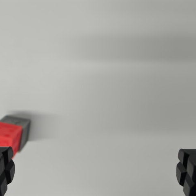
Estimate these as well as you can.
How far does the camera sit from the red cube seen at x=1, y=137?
0.356 metres
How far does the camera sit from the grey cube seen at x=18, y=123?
0.431 metres
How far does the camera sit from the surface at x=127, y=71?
0.444 metres
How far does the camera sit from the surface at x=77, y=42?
0.429 metres
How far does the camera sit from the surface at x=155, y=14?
0.422 metres
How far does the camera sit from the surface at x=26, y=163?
0.481 metres
